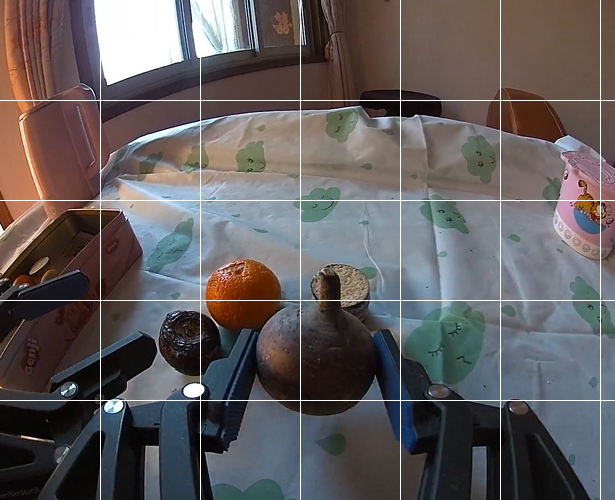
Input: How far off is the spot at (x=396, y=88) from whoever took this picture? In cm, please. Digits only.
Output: 203.0
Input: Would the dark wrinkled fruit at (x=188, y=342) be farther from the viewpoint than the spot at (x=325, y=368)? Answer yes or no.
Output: yes
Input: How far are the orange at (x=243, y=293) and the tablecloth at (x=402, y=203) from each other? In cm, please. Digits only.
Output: 18.6
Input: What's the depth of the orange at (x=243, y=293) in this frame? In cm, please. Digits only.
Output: 15.3
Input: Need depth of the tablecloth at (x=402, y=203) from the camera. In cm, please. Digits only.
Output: 26.6
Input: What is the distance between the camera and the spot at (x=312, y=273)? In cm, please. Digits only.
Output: 20.1
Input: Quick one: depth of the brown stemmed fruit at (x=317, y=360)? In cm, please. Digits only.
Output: 9.0
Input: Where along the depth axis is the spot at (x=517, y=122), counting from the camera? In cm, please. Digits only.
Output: 82.4
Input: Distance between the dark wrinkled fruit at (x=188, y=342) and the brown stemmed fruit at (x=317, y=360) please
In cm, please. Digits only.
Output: 8.5
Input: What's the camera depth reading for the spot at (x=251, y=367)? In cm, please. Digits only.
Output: 10.0
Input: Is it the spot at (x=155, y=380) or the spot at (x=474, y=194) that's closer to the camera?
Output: spot at (x=155, y=380)
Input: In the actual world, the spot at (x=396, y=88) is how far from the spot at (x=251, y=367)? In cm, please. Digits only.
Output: 251.2
